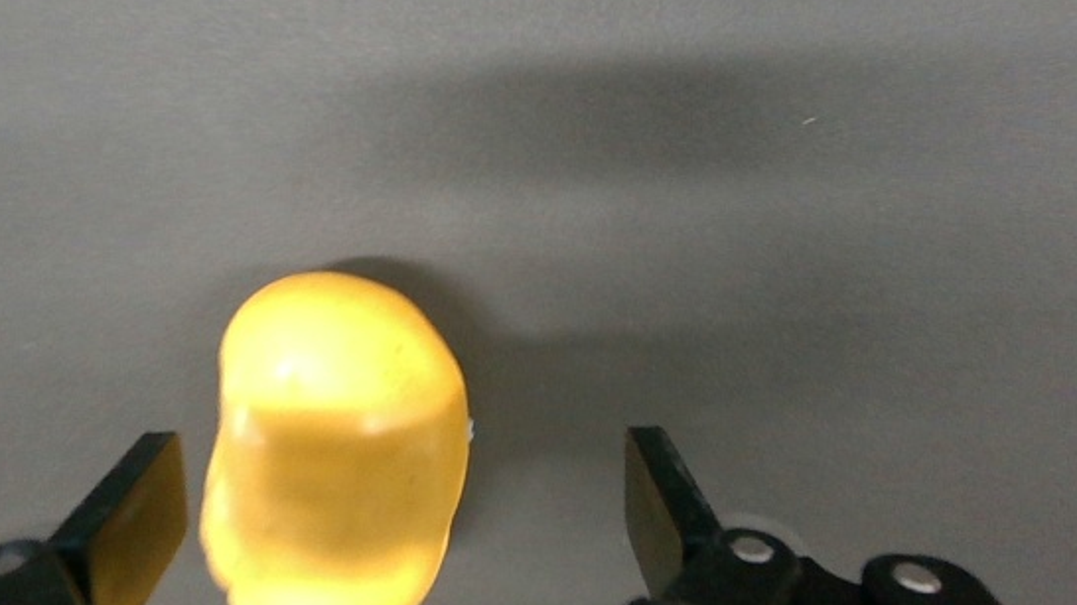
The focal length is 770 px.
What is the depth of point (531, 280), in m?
0.20
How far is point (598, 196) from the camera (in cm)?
19.8
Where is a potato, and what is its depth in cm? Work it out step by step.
Pixel: (334, 460)
Edge pixels: (214, 451), (464, 480)
Size in the image = √((464 − 214)² + (480 − 451)²) = 252 px
Physical size ≈ 6.1 cm
Depth = focal length × physical size / size in the image = 770 × 6.1 / 252 = 18.6 cm
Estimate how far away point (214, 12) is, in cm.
19.3
